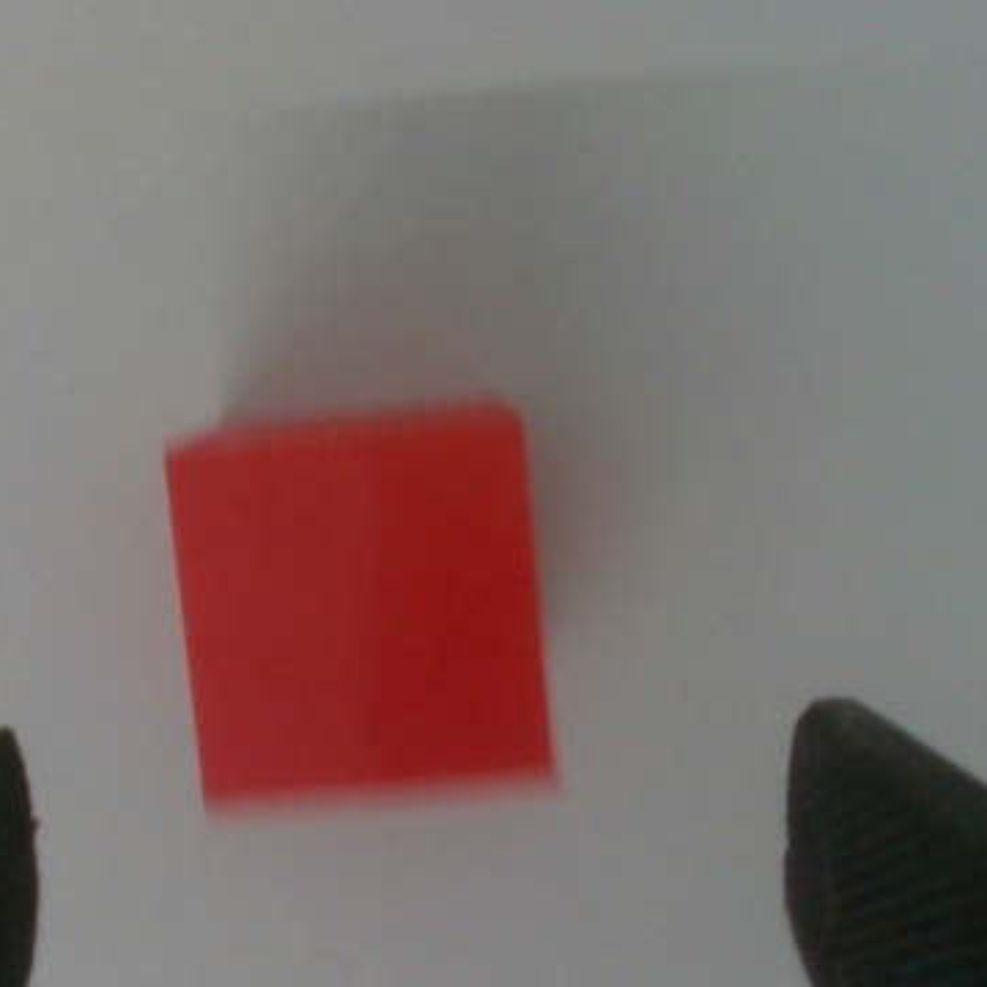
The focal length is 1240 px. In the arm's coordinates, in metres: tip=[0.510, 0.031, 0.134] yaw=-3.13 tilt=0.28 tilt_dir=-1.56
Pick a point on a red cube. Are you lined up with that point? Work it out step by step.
Red cube: at (355, 522)
Going straight down, the gripper lands at: (412, 695)
Gap right in the image ≈ -0.007 m
Gap up in the image ≈ 0.024 m
Image right, in the arm's axes = (cos(yaw), sin(yaw)) = (cos(-3.13), sin(-3.13)) = (-1.000, -0.012)
Image up, in the arm's axes = (-sin(yaw), cos(yaw)) = (0.012, -1.000)
Move = gap right × image right + gap up × image up = -0.007 × (-1.000, -0.012) + 0.024 × (0.012, -1.000) = (0.007, -0.024) m
New position = tip + move = (0.510, 0.031) + (0.007, -0.024) = (0.517, 0.007) m
Distance to move = √(0.007² + (-0.024)²) = 0.025 m
Lined up (within 0.02 m)? 0.025 ≥ 0.02, so no
